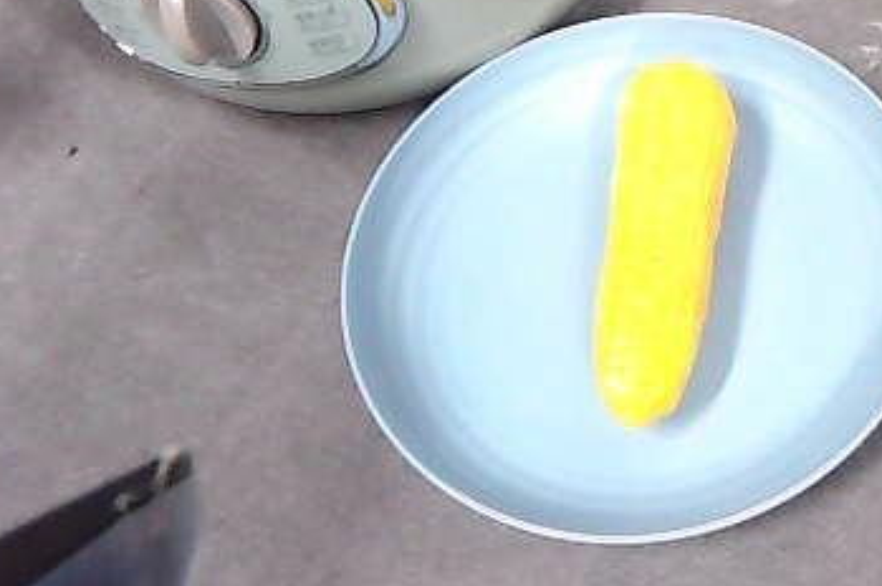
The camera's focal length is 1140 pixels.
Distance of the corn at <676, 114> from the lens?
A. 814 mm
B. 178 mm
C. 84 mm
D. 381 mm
D
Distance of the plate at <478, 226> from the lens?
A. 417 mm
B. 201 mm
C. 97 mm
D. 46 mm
A
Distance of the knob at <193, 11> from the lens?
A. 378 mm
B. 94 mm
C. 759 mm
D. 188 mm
A
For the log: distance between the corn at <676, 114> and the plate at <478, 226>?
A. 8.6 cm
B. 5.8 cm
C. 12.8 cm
A
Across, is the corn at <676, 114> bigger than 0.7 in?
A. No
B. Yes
B
